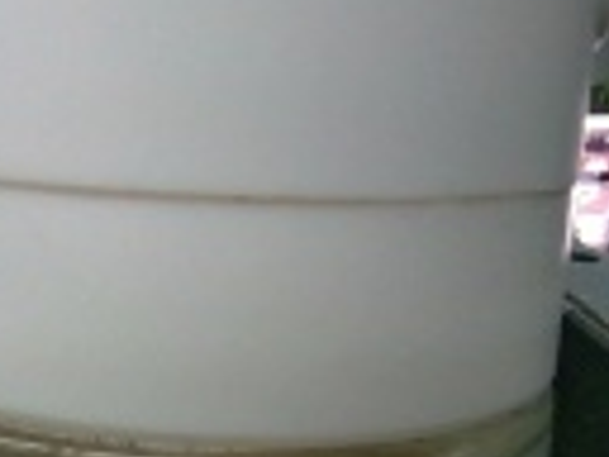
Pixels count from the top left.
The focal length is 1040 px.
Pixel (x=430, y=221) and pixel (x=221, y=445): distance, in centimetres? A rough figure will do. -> approx. 2 cm
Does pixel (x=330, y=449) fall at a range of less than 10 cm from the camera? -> yes
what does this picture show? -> it's a blurry close-up of a smooth, pale grey-white curved surface with a thin brownish line across it, a yellowish-brown band along the bottom, and a bit of dark and pinkish background at the right edge.
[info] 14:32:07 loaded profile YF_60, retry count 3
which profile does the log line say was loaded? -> profile YF_60
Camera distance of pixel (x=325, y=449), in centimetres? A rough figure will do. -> approx. 6 cm
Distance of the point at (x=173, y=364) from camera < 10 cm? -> yes
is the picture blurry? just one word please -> yes
